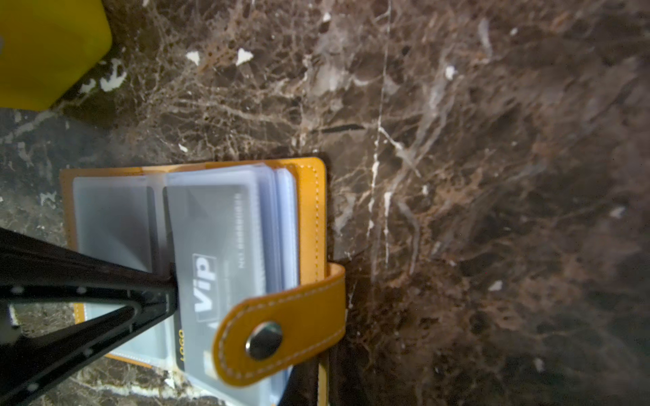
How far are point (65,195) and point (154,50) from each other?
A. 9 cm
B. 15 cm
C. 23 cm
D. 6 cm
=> A
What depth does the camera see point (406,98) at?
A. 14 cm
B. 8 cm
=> B
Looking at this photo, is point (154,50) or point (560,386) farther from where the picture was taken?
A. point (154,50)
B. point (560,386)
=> A
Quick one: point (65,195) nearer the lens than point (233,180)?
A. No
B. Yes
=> A
